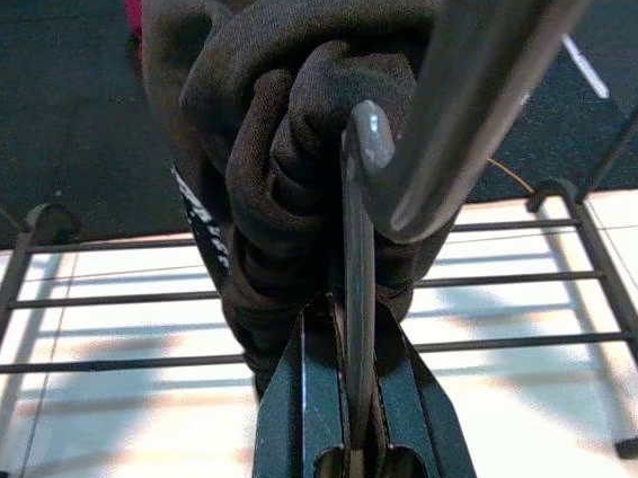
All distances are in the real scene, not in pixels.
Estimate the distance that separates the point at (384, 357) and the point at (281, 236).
Just about 0.033 metres.
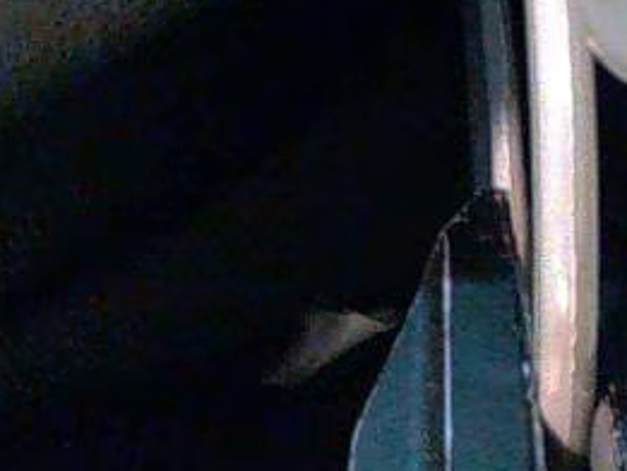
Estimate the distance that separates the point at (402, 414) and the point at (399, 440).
Just about 0.002 metres.
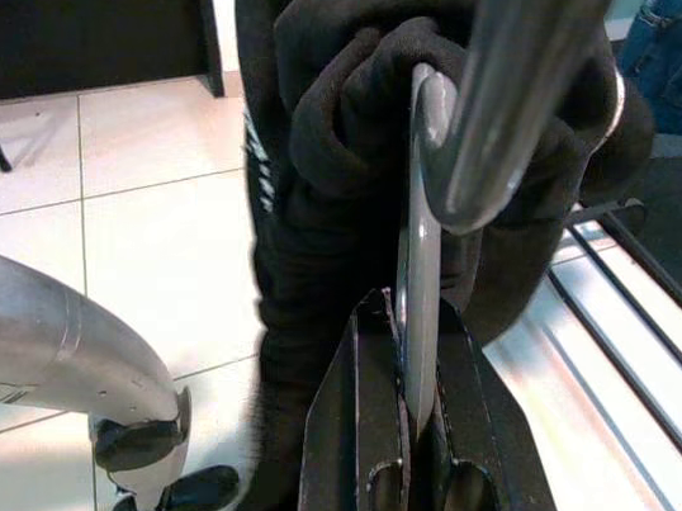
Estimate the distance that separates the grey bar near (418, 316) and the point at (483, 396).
Just about 0.015 metres.
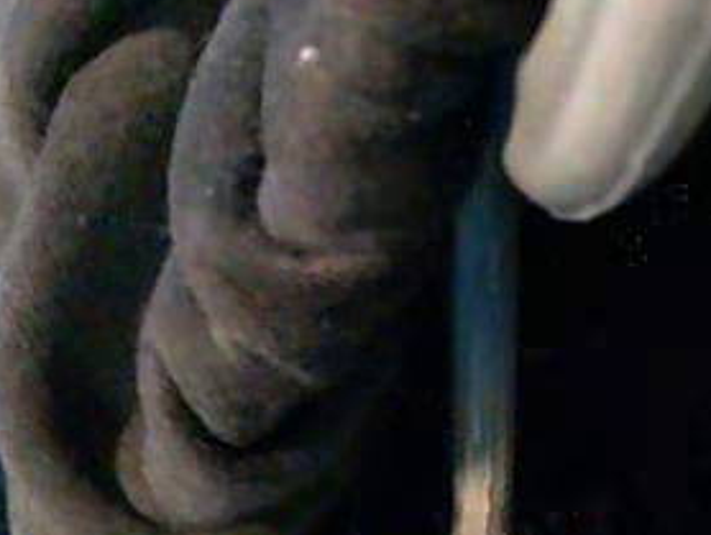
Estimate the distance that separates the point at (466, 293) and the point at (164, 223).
Just about 0.022 metres.
